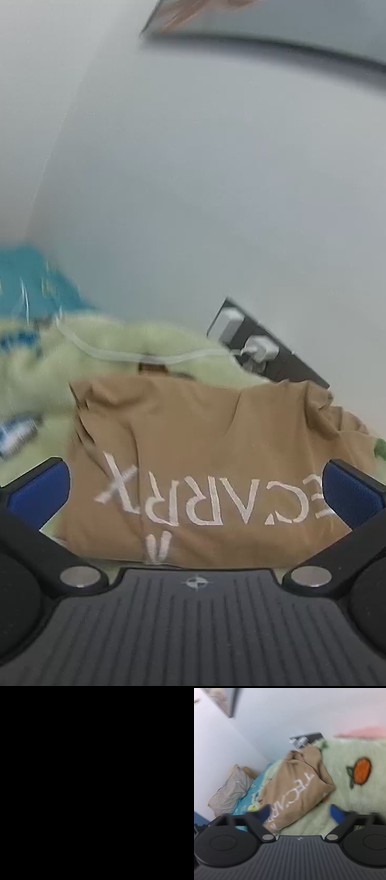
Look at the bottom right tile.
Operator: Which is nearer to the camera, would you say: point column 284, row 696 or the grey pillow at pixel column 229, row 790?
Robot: point column 284, row 696
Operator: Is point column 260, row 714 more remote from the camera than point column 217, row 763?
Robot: No
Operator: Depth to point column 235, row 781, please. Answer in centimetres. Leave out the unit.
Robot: 119.1
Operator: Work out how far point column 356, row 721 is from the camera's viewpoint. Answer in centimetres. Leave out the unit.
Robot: 27.1
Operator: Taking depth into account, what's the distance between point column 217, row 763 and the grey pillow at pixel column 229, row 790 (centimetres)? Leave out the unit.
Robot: 40.3
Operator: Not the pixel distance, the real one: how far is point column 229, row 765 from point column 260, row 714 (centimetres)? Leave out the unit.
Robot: 91.7
